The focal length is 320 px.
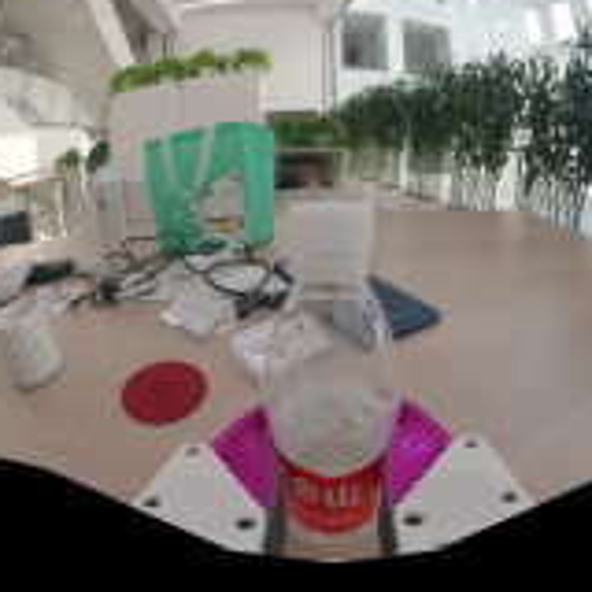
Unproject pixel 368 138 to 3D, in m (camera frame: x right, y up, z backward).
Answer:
(0.897, 2.025, -3.750)

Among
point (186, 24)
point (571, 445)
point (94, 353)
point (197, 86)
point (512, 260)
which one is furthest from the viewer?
point (186, 24)

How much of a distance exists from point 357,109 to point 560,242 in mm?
4051

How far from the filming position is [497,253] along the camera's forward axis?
56.9 centimetres

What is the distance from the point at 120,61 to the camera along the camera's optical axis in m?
4.172

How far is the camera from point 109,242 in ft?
1.982

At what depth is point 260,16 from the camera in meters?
4.857

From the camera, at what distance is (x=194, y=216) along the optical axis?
0.599 meters

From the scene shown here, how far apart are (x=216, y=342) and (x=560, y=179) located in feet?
7.779

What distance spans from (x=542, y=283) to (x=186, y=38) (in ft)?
25.314

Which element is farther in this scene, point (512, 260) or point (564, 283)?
point (512, 260)

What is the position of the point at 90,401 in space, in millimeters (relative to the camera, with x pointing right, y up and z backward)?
(-197, -103, -245)

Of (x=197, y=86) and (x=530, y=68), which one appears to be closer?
(x=530, y=68)

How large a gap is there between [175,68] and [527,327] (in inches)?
123.43

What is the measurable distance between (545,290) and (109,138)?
3226 mm

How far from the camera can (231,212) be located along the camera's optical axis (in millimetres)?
587

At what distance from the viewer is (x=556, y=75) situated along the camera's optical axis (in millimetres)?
1201

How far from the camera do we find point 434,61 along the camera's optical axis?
470.9 cm

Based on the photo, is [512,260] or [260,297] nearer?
[260,297]

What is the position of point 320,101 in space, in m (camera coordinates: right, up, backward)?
(0.394, 3.916, -5.701)

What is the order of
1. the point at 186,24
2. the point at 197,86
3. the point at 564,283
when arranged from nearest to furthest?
the point at 564,283 < the point at 197,86 < the point at 186,24

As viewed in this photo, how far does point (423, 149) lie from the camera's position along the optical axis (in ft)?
9.211

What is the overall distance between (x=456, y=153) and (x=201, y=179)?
2.640 m
